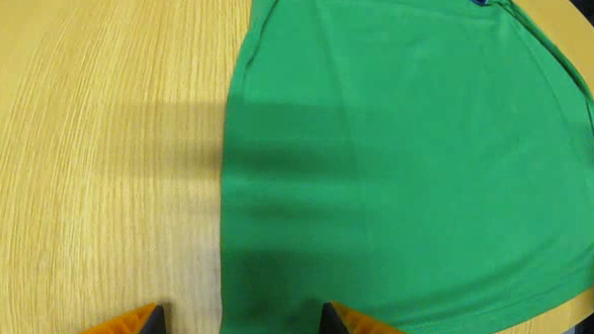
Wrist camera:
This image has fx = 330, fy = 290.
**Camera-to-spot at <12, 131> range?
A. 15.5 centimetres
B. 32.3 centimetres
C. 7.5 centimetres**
A.

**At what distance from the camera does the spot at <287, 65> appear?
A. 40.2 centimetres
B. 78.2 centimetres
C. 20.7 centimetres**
C.

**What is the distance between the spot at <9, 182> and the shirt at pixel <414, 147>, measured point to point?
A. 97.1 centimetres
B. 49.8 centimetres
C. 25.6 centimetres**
C.

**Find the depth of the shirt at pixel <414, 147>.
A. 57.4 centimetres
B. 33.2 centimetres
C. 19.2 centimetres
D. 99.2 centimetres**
C.

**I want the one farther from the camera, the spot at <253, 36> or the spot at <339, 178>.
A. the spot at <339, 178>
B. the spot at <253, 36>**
B.

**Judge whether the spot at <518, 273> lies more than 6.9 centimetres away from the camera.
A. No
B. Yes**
B.

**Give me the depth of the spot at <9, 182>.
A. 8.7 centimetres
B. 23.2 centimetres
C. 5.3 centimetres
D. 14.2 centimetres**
D.

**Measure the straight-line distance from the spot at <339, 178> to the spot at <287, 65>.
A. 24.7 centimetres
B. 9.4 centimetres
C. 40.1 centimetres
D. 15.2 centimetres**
B.

